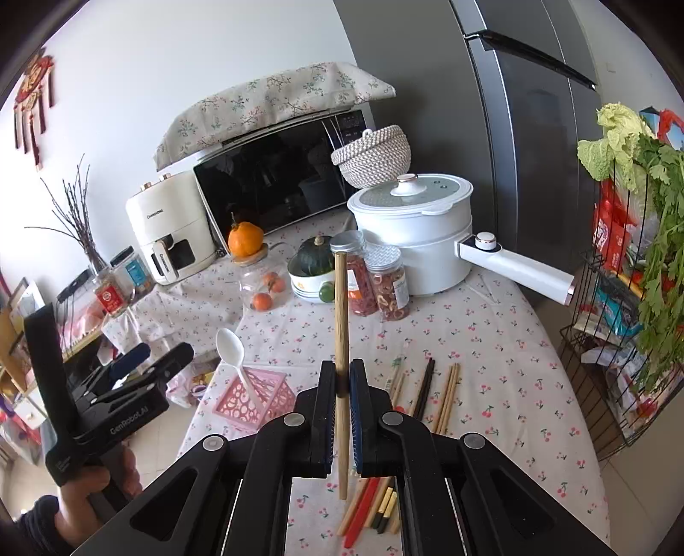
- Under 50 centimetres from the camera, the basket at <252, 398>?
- Yes
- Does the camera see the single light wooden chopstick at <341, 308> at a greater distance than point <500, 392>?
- No
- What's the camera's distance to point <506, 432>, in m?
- 0.240 metres
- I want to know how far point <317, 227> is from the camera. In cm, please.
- 71.0 centimetres
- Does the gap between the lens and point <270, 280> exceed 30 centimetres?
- Yes
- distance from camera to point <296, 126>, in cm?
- 52.1 centimetres
